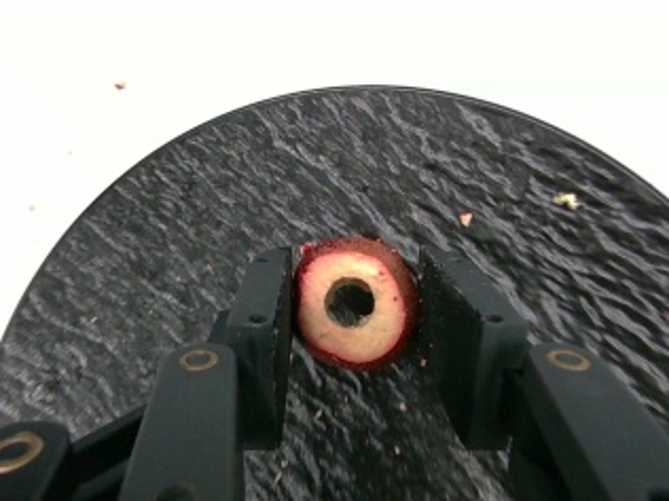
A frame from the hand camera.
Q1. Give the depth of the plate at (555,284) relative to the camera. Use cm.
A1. approximately 11.9 cm

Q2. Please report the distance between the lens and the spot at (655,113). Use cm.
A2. approximately 14.0 cm

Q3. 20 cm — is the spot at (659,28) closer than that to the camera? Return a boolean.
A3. true

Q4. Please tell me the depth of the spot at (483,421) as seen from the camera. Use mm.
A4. approximately 75 mm

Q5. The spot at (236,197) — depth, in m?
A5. approximately 0.135 m

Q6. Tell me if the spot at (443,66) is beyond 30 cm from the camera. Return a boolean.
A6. false

